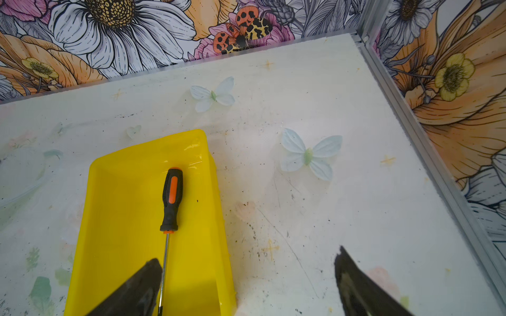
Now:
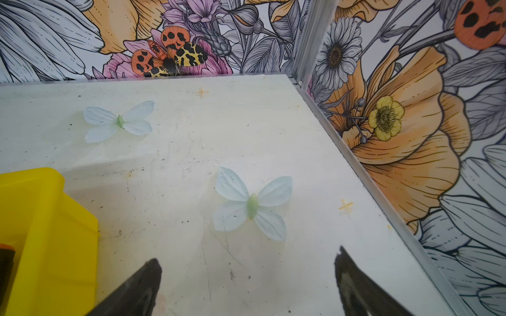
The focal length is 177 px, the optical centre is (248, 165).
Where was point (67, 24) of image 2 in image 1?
[174, 23]
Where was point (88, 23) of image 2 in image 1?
[187, 19]
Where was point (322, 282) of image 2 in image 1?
[355, 208]
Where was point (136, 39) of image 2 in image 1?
[217, 24]
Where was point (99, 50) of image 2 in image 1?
[192, 39]
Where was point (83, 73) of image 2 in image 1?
[182, 57]
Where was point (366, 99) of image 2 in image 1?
[436, 56]
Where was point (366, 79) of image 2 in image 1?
[440, 34]
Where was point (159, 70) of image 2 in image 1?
[232, 47]
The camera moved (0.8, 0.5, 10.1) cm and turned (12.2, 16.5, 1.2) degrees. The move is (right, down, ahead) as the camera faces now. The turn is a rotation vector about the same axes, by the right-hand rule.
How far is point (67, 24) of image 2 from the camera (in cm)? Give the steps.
Match in image 1: (174, 23)
Lens distortion: small, but non-square pixels can throw off triangulation
Estimated depth ≈ 29.3 cm
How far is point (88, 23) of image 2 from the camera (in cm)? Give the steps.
Match in image 1: (187, 19)
Lens distortion: small, but non-square pixels can throw off triangulation
Estimated depth ≈ 29.9 cm
